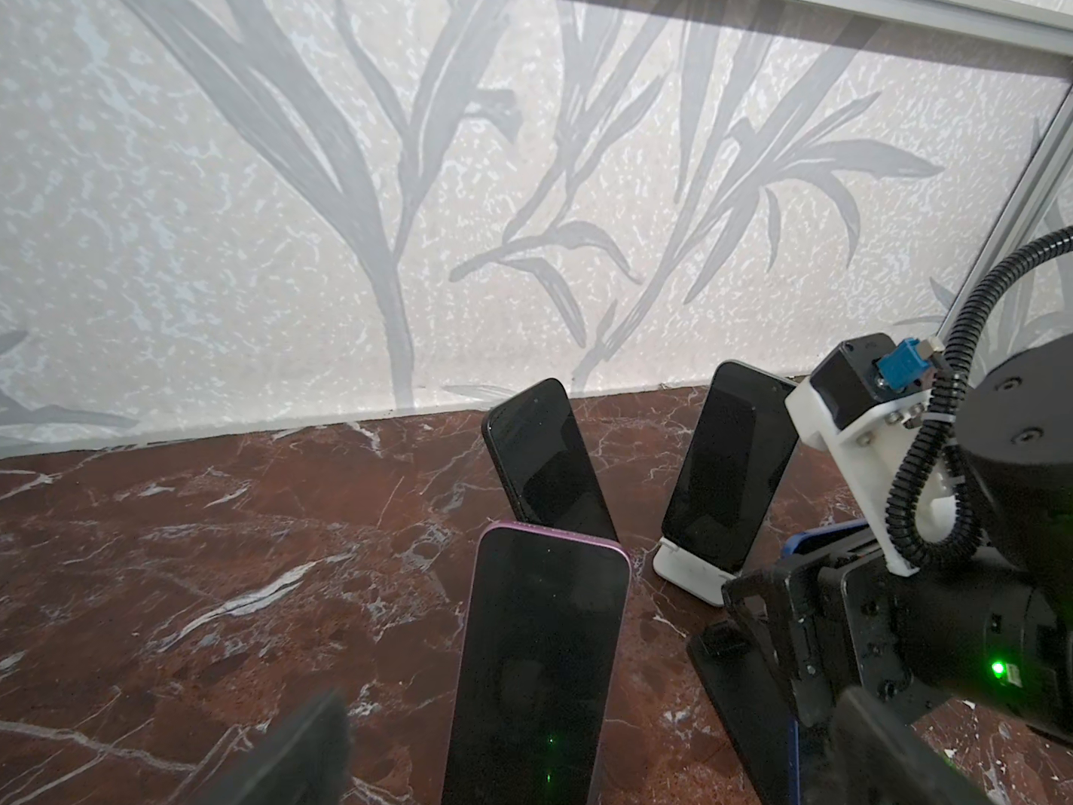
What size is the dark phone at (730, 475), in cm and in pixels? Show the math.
True span ≈ 14.5 cm
Endpoints: (702, 558), (767, 373)
Span in pixels = √((767 − 702)² + (558 − 373)²) = 196 px
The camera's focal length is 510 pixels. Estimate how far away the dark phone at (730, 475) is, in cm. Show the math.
Depth = focal length × true span ÷ span in pixels = 510 × 14.5 ÷ 196 = 37.7 cm
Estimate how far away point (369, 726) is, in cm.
31.0
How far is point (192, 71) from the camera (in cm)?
36.5
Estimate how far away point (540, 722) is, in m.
0.24
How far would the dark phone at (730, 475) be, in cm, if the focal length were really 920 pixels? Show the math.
Depth = focal length × true span ÷ span in pixels = 920 × 14.5 ÷ 196 = 68.1 cm
